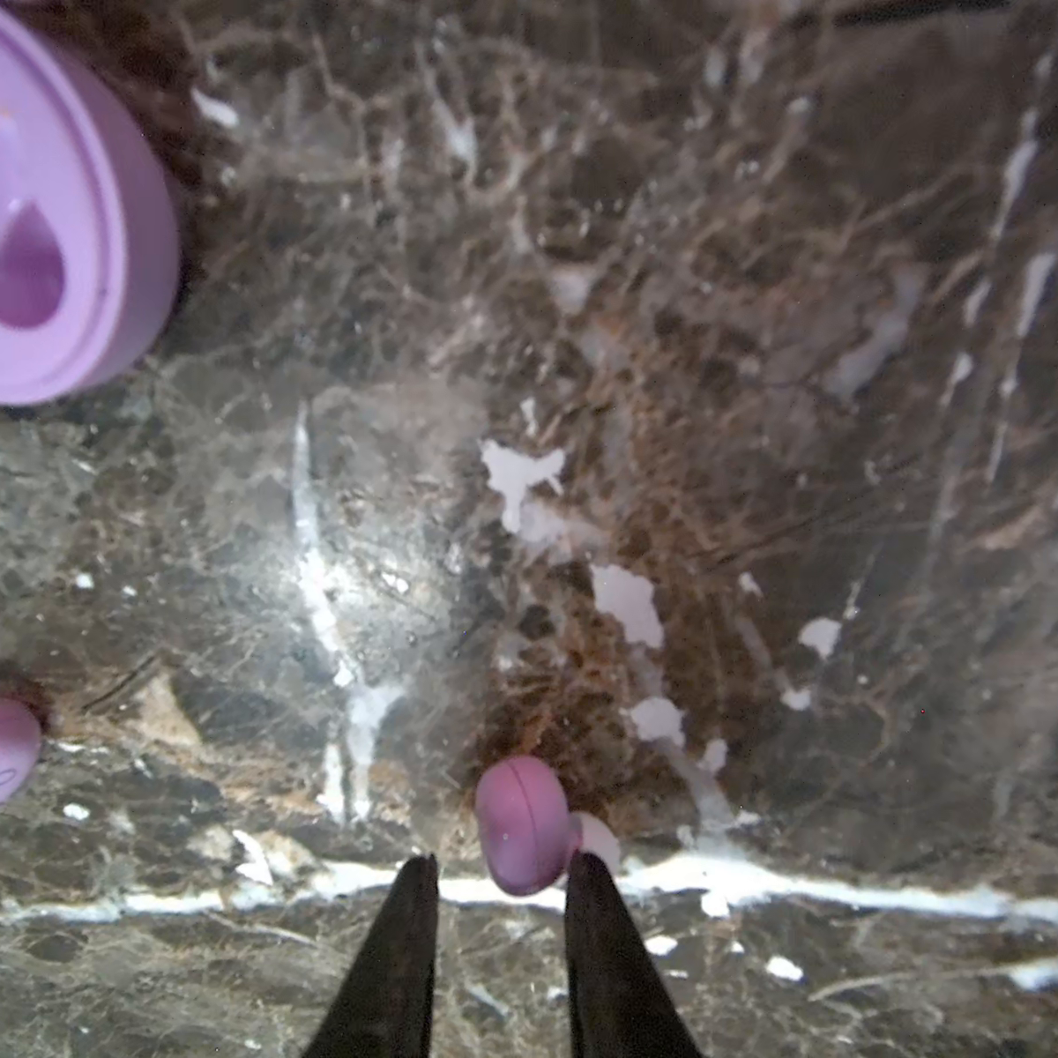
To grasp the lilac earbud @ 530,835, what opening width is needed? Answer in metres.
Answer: Probably around 0.015m.
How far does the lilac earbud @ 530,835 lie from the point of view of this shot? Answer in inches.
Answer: The lilac earbud @ 530,835 sits about 3.6in away.
